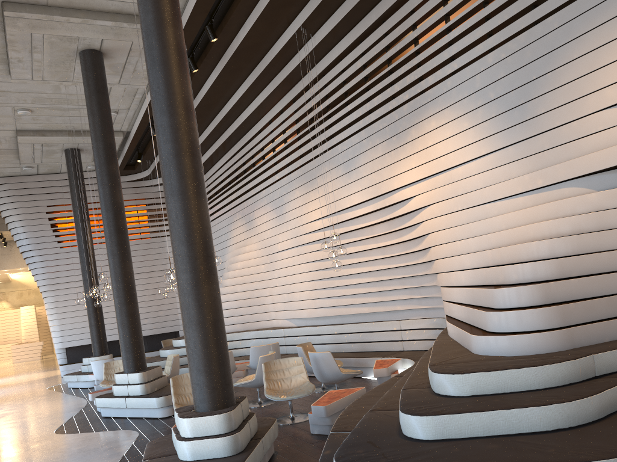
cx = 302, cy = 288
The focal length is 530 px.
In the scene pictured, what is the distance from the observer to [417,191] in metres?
7.14

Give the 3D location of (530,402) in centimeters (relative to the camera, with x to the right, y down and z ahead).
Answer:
(146, 73, 341)

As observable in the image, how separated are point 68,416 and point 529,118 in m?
8.60

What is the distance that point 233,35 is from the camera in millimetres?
8704

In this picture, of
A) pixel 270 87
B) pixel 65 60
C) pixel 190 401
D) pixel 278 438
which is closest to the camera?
pixel 278 438

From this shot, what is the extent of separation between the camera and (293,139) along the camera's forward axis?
398 inches

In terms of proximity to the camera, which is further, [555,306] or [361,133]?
[361,133]

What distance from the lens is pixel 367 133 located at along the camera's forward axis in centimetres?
794

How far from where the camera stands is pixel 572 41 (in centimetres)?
492

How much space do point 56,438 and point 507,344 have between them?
258 inches

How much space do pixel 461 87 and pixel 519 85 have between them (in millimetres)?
836

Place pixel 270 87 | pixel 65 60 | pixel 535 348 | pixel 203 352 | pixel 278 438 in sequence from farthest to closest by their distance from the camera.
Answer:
pixel 270 87 > pixel 65 60 > pixel 278 438 > pixel 203 352 > pixel 535 348

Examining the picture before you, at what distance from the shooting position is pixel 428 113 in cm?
673

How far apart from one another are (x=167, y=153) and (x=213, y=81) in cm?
597

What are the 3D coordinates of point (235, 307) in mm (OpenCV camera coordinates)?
(-1542, 449, 12334)

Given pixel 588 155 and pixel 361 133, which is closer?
pixel 588 155

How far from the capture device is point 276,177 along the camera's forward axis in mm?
10907

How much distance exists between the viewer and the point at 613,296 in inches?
169

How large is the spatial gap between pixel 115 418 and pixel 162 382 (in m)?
0.94

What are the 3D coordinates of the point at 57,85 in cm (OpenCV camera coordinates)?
(-463, -385, 1006)

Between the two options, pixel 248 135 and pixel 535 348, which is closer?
pixel 535 348

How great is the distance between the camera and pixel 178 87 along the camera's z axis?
4.69 meters

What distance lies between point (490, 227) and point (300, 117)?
5.25 meters
